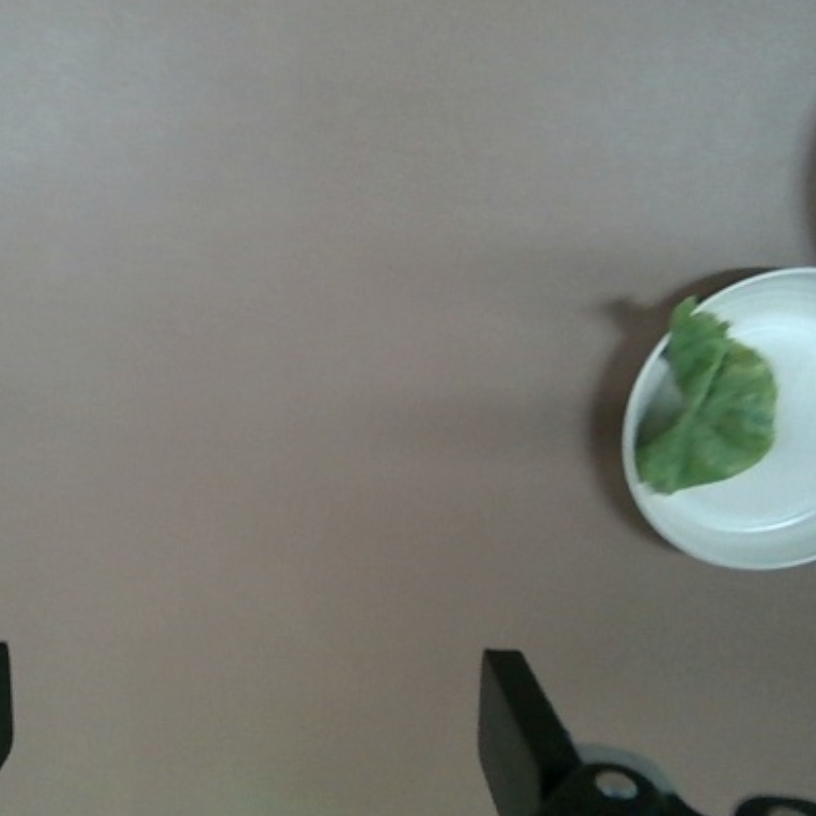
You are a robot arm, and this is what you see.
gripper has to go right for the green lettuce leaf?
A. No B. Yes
B.

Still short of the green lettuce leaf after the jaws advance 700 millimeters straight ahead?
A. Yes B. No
B.

